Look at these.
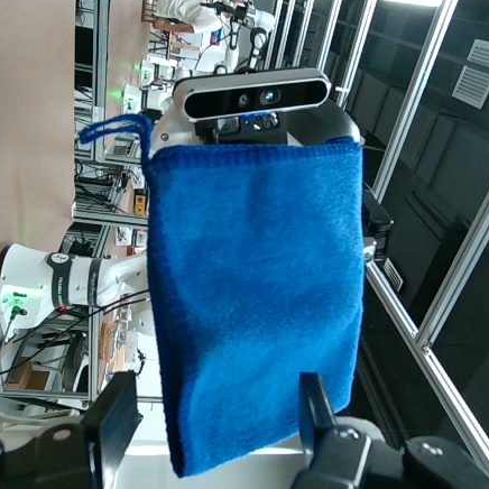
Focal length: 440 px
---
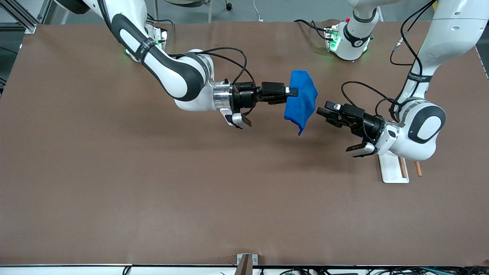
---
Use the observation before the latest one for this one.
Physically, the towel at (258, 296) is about 5.0 inches in length.
